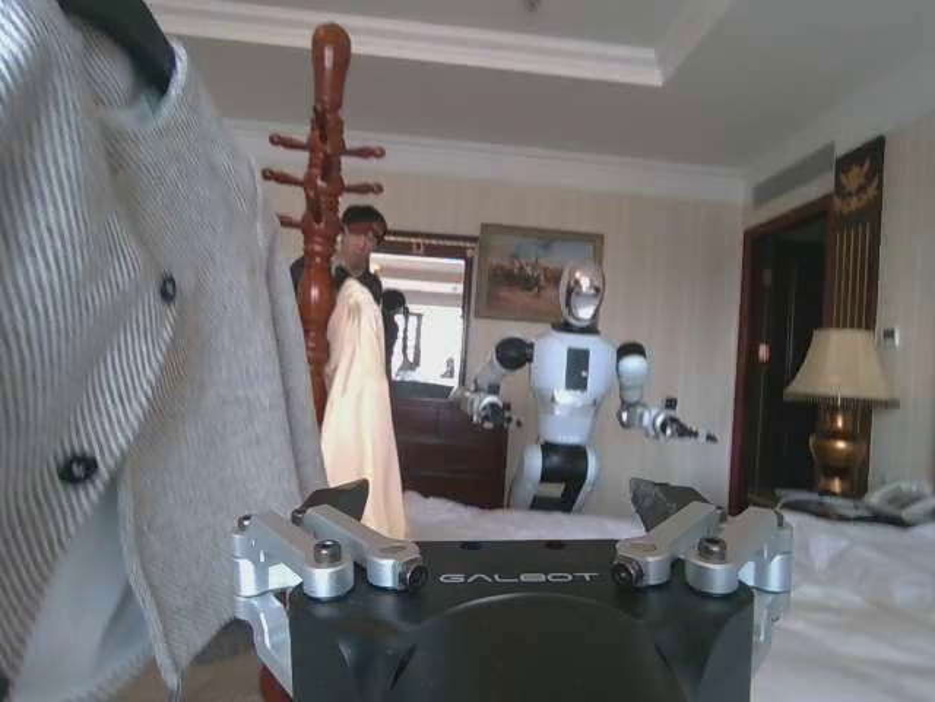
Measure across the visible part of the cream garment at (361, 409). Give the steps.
True span ≈ 12.6 cm
Opposite edges: (325, 414), (389, 407)
Span in the image = √((389 − 325)² + (414 − 407)²) = 64 px
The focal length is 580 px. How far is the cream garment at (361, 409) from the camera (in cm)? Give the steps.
Depth = focal length × true span ÷ span in the image = 580 × 12.6 ÷ 64 = 114.2 cm
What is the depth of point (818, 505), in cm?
229.0
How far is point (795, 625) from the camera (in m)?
1.042
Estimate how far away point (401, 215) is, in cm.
370.9
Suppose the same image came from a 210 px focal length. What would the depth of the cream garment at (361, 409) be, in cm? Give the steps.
Depth = focal length × true span ÷ span in the image = 210 × 12.6 ÷ 64 = 41.3 cm
